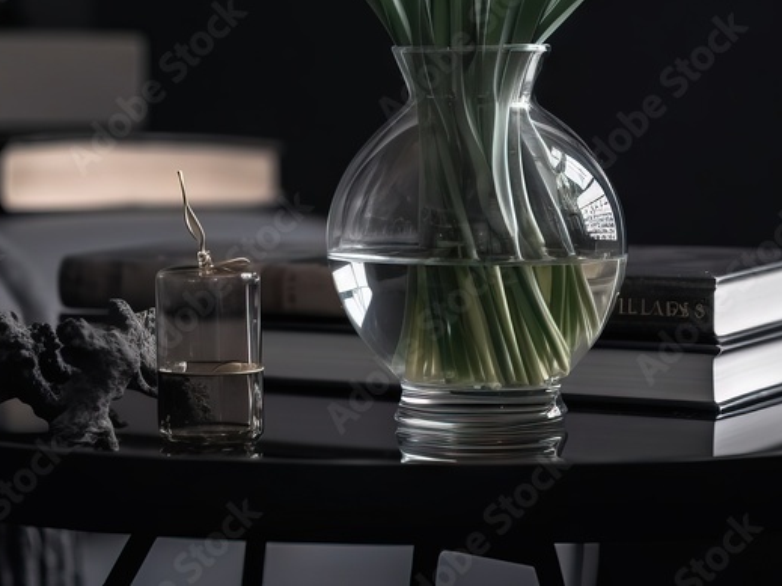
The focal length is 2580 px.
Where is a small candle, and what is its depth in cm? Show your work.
Pixel: (207, 347)
Edge pixels: (180, 172), (213, 443)
Span in pixels = √((213 - 180)² + (443 - 172)²) = 273 px
Physical span ≈ 13.8 cm
Depth = focal length · physical span / span in pixels = 2580 · 13.8 / 273 = 130.4 cm
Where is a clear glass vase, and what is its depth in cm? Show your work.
Pixel: (475, 253)
Edge pixels: (466, 48), (484, 455)
Span in pixels = √((484 - 466)² + (455 - 48)²) = 407 px
Physical span ≈ 20.3 cm
Depth = focal length · physical span / span in pixels = 2580 · 20.3 / 407 = 128.7 cm
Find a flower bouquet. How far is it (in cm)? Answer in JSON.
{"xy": [487, 5], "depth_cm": 130.1}
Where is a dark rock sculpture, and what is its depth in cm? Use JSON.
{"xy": [24, 368], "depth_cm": 133.3}
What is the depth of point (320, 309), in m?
1.464
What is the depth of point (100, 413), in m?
1.334
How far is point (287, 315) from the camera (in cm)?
147.3
